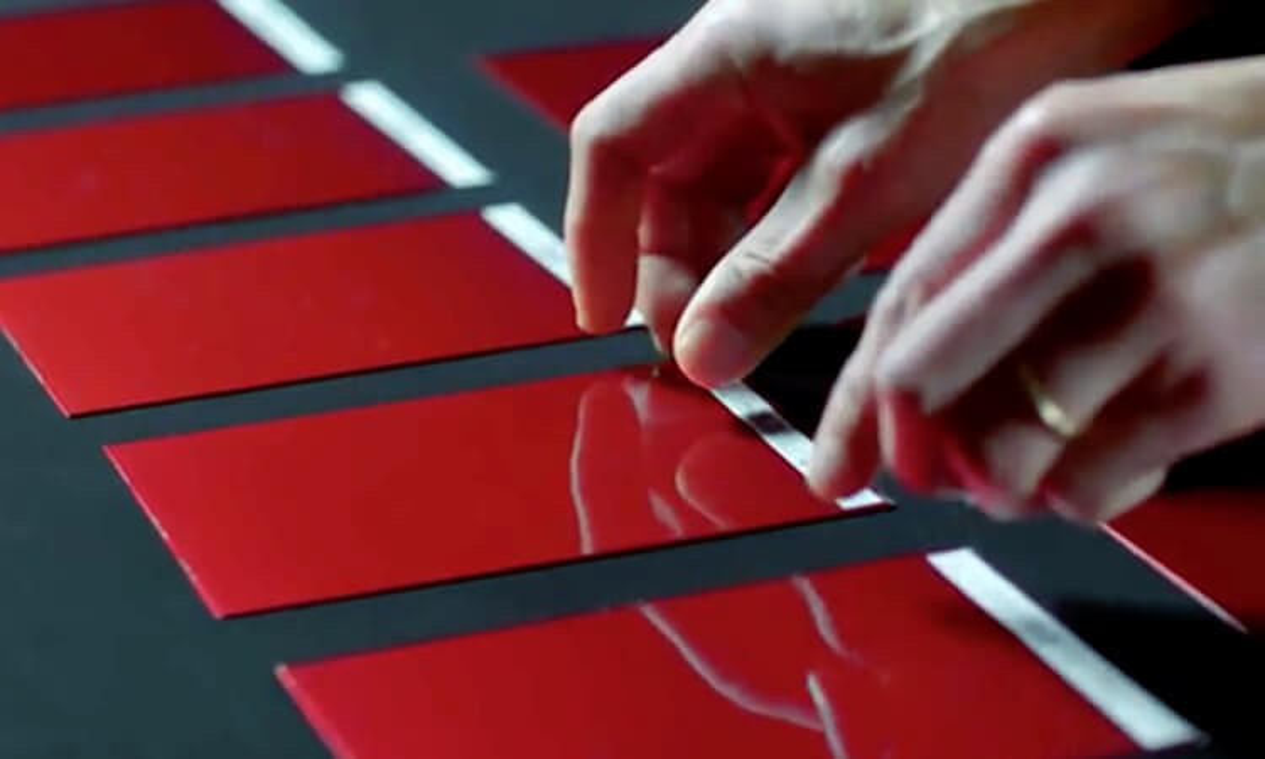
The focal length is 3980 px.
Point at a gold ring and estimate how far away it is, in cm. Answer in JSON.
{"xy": [1048, 407], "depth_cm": 72.8}
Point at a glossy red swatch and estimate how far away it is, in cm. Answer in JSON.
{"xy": [456, 489], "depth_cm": 85.4}
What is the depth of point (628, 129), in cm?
86.9
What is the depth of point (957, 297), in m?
0.722
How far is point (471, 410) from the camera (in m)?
0.894
